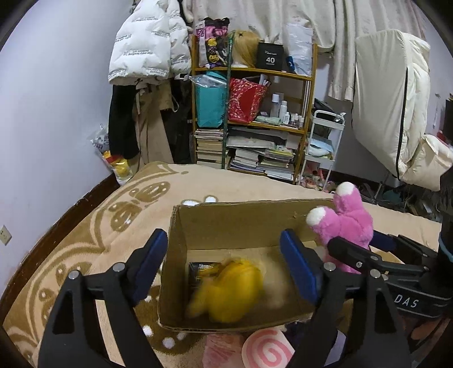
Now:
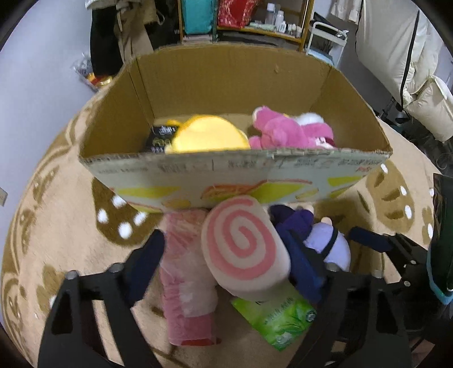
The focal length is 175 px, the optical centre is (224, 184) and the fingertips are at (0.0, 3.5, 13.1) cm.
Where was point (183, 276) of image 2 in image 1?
out of view
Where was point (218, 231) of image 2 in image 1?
[254, 351]
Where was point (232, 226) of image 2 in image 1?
[264, 348]
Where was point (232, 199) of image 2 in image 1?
[262, 330]
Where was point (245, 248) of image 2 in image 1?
[273, 361]
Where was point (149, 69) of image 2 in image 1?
[187, 218]
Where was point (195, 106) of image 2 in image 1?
[223, 243]
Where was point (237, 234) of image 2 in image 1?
[268, 353]
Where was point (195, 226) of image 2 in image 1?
[232, 345]
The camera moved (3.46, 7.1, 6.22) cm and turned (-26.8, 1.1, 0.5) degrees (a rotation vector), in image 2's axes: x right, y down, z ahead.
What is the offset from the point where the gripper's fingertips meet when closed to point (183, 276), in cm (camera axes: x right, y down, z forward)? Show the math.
Match in image 1: out of view, so can't triangulate
Depth by eye ≈ 13.2 cm
Right of the camera ≈ -3.5 cm
Down from the camera ≈ 7.8 cm
Offset = (right, down, depth) - fingertips = (-3.5, 7.8, 13.2) - (0.0, 3.5, 13.1) = (-3.5, 4.3, 0.1) cm
Is that point where the fingertips would close? no
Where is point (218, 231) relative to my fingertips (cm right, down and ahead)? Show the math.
Match in image 1: (254, 351)
Lens distortion: too large to triangulate
Depth by eye ≈ 12.2 cm
Right of the camera = (x - centre x) × depth / focal length = (218 - 224) × 12.2 / 175 = -0.4 cm
Down from the camera = (y - centre y) × depth / focal length = (231 - 184) × 12.2 / 175 = 3.3 cm
Offset = (right, down, depth) - fingertips = (-0.4, 3.3, 12.2) - (0.0, 3.5, 13.1) = (-0.4, -0.2, -0.9) cm
Is that point where the fingertips would close? yes
